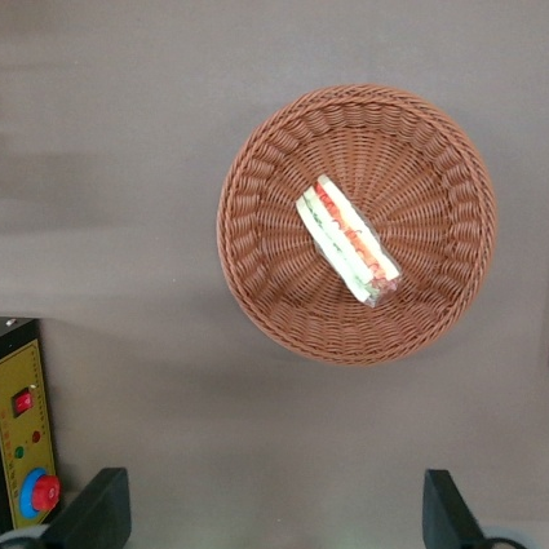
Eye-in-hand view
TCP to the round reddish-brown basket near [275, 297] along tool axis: 426mm
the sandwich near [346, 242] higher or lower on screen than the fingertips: higher
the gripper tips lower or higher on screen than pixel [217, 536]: higher
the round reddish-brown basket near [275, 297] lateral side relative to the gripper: left
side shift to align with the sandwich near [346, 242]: 43mm right
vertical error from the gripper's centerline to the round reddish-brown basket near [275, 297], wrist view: 4mm up
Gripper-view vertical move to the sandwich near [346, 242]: up
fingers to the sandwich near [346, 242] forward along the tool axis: 349mm
